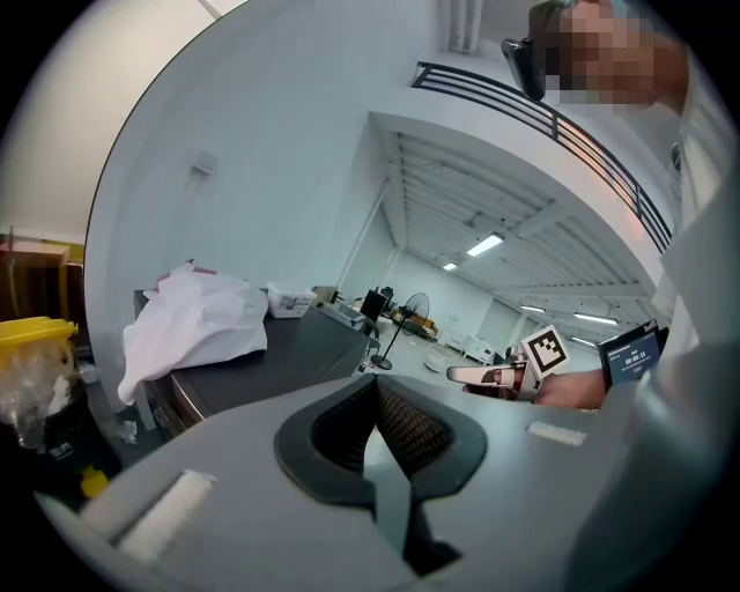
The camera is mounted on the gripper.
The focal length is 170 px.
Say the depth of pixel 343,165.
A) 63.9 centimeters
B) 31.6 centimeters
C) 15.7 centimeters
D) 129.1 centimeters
D)
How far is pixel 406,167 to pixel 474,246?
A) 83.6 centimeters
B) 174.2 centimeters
B)
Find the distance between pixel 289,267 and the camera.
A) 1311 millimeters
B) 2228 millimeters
A)
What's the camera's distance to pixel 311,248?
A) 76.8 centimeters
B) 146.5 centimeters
B)
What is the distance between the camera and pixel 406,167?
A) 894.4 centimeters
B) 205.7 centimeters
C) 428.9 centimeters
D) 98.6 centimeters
B)
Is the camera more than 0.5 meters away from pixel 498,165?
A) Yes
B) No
A)
